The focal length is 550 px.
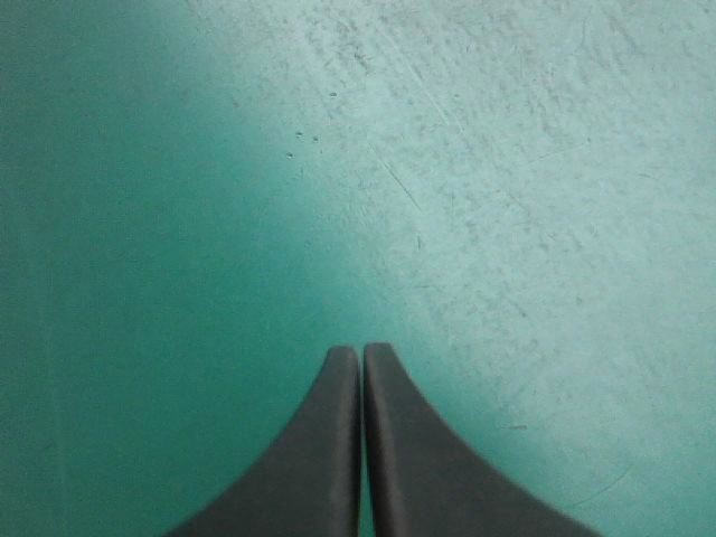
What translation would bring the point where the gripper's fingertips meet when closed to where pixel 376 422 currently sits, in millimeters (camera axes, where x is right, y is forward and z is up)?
(2, -33, 3)

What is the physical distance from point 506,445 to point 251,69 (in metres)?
0.237

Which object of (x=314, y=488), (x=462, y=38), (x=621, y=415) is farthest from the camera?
(x=462, y=38)

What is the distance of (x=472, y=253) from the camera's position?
0.268m

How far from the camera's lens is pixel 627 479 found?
0.233m

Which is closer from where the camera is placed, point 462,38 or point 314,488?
point 314,488

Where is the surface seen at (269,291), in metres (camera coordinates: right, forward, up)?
(-0.043, 0.283, -0.026)

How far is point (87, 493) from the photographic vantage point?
275mm

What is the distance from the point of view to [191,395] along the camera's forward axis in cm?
27.8

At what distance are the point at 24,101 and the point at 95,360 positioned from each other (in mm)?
168

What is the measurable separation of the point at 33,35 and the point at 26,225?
12.5 cm

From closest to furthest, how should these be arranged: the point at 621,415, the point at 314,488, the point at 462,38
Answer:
the point at 314,488, the point at 621,415, the point at 462,38

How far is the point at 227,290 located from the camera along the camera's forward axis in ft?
0.944

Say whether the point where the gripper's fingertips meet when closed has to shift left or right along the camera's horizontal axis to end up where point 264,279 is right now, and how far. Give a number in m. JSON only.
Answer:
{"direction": "left", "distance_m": 0.047}

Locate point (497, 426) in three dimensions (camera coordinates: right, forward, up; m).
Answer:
(0.064, 0.247, -0.083)

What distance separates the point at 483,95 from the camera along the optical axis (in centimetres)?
28.6

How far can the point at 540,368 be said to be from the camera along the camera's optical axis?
0.249 m

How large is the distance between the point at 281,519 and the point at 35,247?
1.004ft

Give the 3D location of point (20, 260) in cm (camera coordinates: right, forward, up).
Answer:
(-18.6, 31.3, -1.1)

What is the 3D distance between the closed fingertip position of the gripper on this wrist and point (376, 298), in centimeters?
15.2

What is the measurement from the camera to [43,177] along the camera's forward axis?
324mm

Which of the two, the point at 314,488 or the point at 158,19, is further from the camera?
the point at 158,19

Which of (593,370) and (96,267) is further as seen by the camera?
(96,267)

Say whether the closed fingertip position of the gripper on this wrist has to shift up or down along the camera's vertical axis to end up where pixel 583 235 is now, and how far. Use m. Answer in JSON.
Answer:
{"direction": "up", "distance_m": 0.034}

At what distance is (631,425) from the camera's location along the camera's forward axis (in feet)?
0.778

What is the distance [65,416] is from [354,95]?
0.740 ft

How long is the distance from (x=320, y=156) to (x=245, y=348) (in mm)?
108
